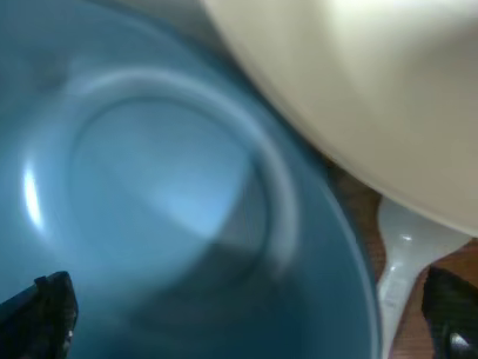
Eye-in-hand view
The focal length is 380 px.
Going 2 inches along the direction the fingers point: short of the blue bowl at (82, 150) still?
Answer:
yes
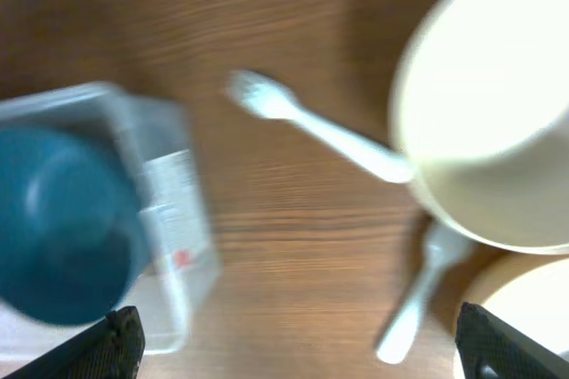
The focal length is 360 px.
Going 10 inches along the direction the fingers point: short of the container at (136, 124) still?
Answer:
no
